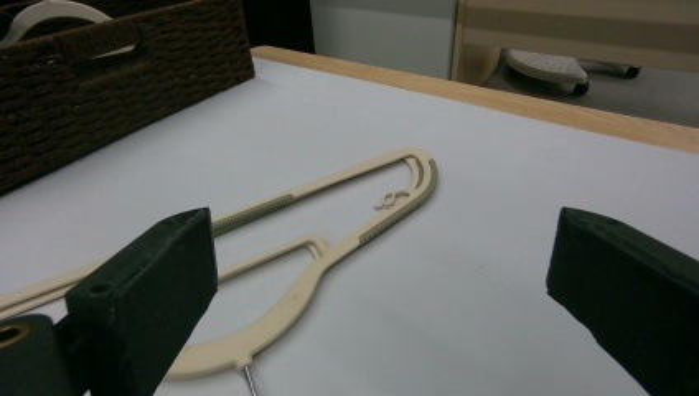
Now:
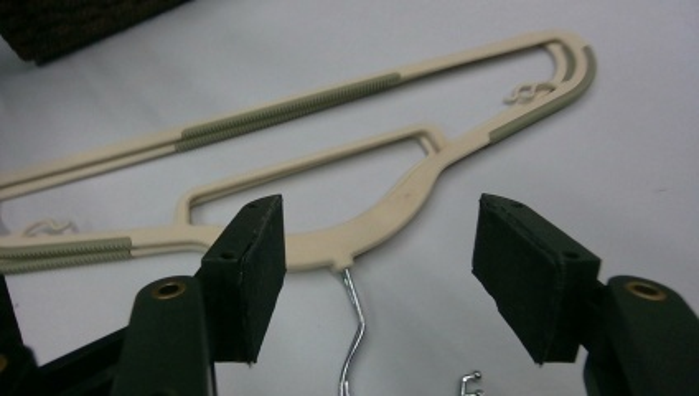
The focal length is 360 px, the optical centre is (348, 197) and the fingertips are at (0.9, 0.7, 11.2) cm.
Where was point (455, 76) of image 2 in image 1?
[338, 191]
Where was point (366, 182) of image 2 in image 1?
[265, 288]
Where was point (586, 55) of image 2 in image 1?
[430, 166]
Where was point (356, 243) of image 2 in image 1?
[255, 342]
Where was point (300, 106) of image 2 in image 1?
[212, 229]
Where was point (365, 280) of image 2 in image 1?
[263, 373]
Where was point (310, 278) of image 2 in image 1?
[219, 379]
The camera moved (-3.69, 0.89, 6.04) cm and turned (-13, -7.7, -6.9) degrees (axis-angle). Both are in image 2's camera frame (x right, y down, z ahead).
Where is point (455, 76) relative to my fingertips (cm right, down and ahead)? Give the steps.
In image 1: (338, 191)
Lens distortion: small
Without the rotation = (338, 191) rotated by (13, 7.7, 6.9) degrees = (393, 109)
Disparity in x = 393 - 455 = -62 px
Pixels from centre = 393 - 348 = 45 px
Depth = (focal length × move right - pixels from centre × move ahead) / disparity = (360 × (-3.69) - 45 × 6.04) / (-62) = (-1328.4 - 271.8) / (-62) = -1600.2 / (-62) = 25.8 cm
Right of the camera = (x - centre x) × depth / focal length = (455 - 348) × 25.8 / 360 = 7.7 cm
Down from the camera = (y - centre y) × depth / focal length = (76 - 197) × 25.8 / 360 = -8.7 cm
From the fingertips = (right, down, depth) - fingertips = (7.7, -8.7, 25.8) - (0.9, 0.7, 11.2) = (6.8, -9.4, 14.6) cm
Is that point where the fingertips would close? no
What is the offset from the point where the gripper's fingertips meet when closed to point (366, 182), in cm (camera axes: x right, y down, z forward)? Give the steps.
In image 1: (265, 288)
Lens distortion: small
Without the rotation = (265, 288) rotated by (13, 7.7, 6.9) degrees = (311, 196)
Disparity in x = 311 - 366 = -55 px
Pixels from centre = 311 - 348 = -37 px
Depth = (focal length × move right - pixels from centre × move ahead) / disparity = (360 × (-3.69) - (-37) × 6.04) / (-55) = (-1328.4 - (-223.48)) / (-55) = -1104.92 / (-55) = 20.1 cm
Right of the camera = (x - centre x) × depth / focal length = (366 - 348) × 20.1 / 360 = 1.0 cm
Down from the camera = (y - centre y) × depth / focal length = (182 - 197) × 20.1 / 360 = -0.8 cm
From the fingertips = (right, down, depth) - fingertips = (1.0, -0.8, 20.1) - (0.9, 0.7, 11.2) = (0.1, -1.5, 8.9) cm
Is that point where the fingertips would close? no
